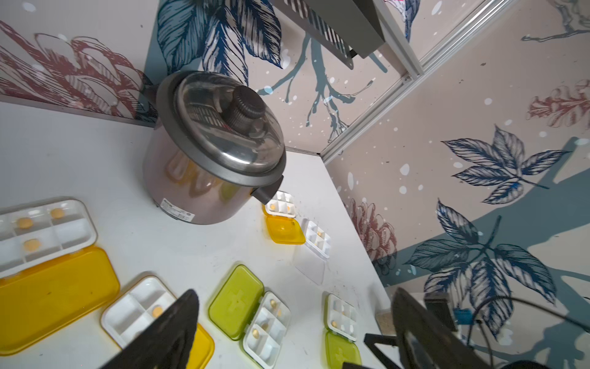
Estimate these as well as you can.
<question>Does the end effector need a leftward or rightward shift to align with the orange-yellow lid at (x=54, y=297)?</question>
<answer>left</answer>
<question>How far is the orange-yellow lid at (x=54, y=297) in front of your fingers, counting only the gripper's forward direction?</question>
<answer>9.0 cm</answer>
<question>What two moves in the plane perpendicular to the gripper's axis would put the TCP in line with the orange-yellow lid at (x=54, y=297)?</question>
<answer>left 27.1 cm, then down 12.9 cm</answer>
